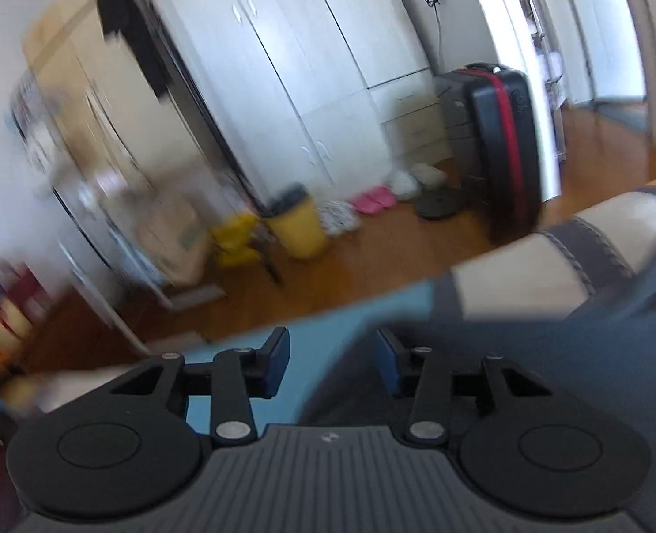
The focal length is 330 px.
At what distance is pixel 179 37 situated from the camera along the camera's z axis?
43.10 inches

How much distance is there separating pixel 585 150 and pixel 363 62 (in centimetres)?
123.9

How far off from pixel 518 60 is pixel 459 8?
0.268 metres

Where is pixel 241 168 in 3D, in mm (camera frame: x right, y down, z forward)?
(-385, -435, 1394)

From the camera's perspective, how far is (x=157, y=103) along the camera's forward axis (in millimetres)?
1338

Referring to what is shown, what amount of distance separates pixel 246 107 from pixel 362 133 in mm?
547

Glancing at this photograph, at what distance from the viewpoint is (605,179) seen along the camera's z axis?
104.1 cm

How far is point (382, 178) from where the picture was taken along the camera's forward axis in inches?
61.89

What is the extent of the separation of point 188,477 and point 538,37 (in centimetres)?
150.6

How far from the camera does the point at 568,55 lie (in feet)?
4.705

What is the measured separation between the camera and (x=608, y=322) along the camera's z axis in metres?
0.218

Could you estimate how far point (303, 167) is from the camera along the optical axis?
4.888 feet

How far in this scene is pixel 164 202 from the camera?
1425mm

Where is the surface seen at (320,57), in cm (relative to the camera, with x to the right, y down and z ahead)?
(-3.6, -92.5, 125.4)

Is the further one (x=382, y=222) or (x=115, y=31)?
(x=382, y=222)

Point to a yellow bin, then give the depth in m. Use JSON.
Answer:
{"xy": [296, 223], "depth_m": 1.279}

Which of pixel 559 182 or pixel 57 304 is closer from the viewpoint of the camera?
pixel 57 304

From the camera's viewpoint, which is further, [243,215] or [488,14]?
[243,215]

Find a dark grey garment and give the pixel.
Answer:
[565, 351]
